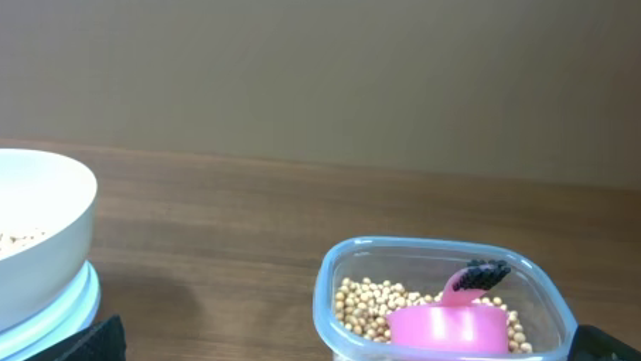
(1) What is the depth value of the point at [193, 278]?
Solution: 40.3 centimetres
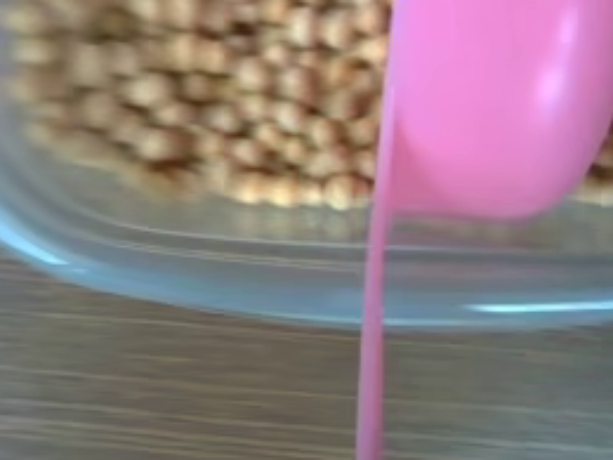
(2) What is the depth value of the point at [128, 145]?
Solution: 18.3 centimetres
